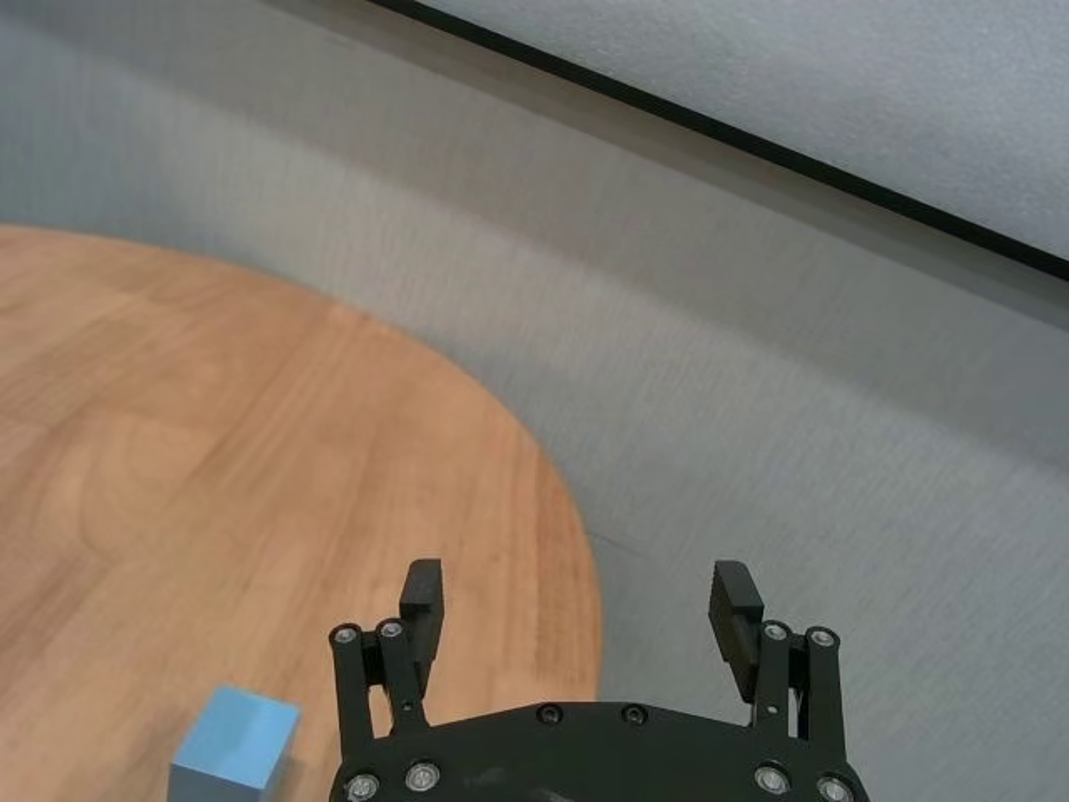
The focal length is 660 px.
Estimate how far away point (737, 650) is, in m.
0.145
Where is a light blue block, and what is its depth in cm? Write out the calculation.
Location: (231, 756)
Endpoints: (186, 739), (282, 769)
Size in the image = √((282 - 186)² + (769 - 739)²) = 101 px
Physical size ≈ 3.2 cm
Distance from the camera = focal length · physical size / size in the image = 660 · 3.2 / 101 = 20.9 cm
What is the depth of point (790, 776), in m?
0.097
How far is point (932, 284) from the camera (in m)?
0.467
